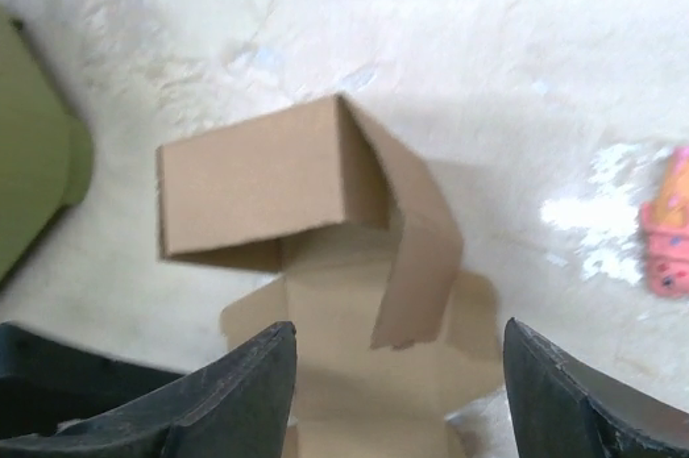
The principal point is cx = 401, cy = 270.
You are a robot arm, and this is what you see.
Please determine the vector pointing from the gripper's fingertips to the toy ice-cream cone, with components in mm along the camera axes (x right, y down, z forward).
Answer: 131, -39, 85
